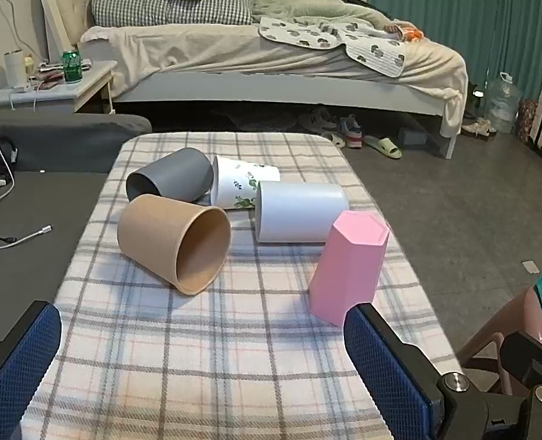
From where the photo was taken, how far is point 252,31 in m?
1.515

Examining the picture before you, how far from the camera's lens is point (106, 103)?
4.718 feet

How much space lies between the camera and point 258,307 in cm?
35.2

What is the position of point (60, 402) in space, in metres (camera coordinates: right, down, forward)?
(-0.162, 0.152, 0.233)

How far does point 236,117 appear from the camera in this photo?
6.627ft

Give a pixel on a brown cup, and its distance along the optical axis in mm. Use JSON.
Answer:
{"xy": [172, 242], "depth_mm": 307}

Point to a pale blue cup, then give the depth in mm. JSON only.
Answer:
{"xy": [301, 211], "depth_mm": 397}

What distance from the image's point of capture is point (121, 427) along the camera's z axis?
0.230 m

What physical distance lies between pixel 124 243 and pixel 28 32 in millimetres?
1456

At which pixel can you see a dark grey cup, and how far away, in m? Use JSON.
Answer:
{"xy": [170, 174], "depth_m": 0.424}

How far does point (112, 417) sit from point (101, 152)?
812 millimetres

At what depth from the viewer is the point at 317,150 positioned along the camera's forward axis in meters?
0.650

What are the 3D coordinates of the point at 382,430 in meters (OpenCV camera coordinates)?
(0.098, 0.168, 0.252)

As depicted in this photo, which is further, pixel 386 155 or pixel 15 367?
pixel 386 155

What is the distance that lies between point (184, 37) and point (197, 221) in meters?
1.377

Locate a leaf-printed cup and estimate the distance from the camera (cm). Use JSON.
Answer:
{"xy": [242, 181], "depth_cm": 44.4}

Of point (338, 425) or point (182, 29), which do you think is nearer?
point (338, 425)

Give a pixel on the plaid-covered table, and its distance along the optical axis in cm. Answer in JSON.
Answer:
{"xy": [215, 367], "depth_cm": 29.1}

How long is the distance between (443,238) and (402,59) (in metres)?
0.856

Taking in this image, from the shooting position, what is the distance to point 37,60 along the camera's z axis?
50.48 inches

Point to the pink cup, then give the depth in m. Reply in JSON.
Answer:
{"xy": [348, 273], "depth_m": 0.312}

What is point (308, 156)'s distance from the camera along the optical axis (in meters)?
0.628

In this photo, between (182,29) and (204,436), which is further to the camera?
(182,29)
